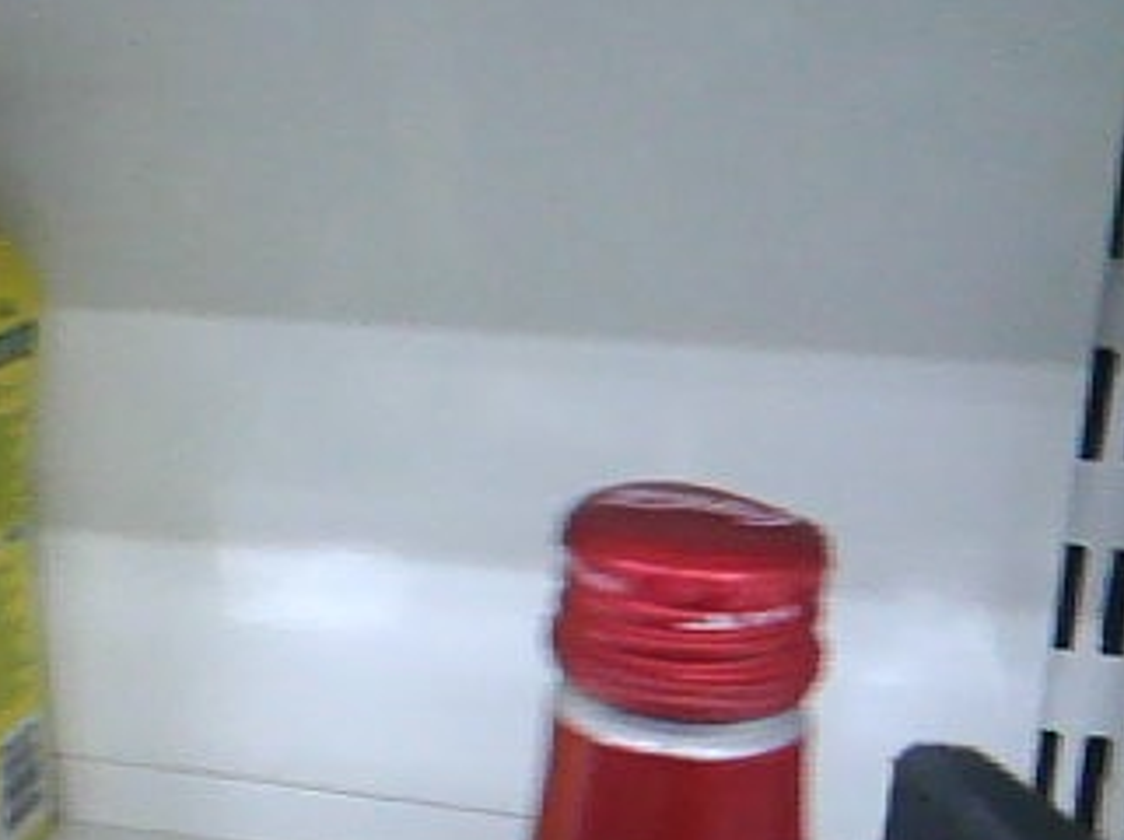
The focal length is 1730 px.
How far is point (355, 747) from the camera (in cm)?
47.5
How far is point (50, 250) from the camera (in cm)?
45.3
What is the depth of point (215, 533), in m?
0.466
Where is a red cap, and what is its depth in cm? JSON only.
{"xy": [691, 582], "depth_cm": 16.2}
